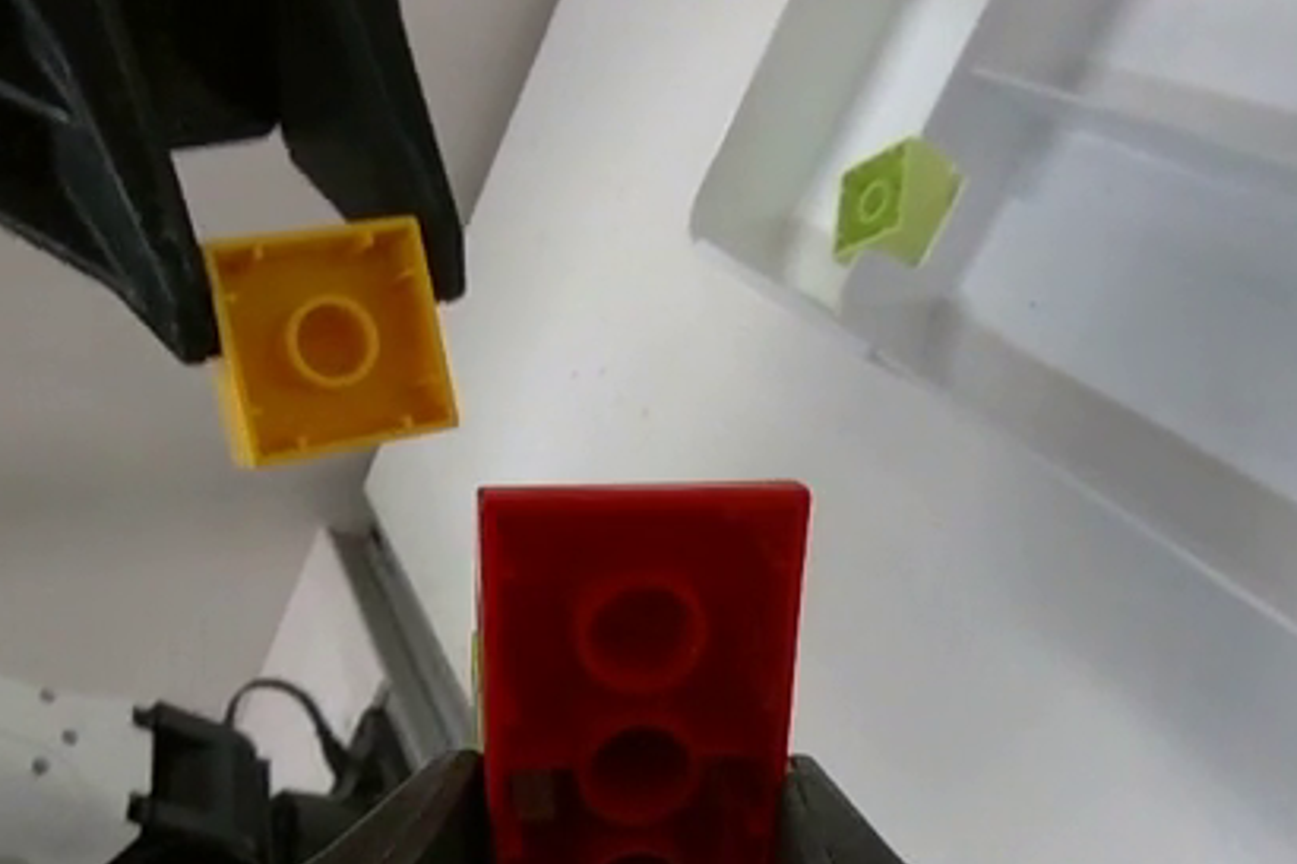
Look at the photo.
1. Which way, left or right, should the yellow brick located at (x=327, y=340) be dragged across the image to reach the red brick located at (x=640, y=742)?
right
2. I'm curious, is the yellow brick located at (x=327, y=340) narrower than 1.8 cm? Reply YES or NO.
NO
3. Say whether the yellow brick located at (x=327, y=340) appears up or down from the red brick located at (x=640, y=742) in the image.
up
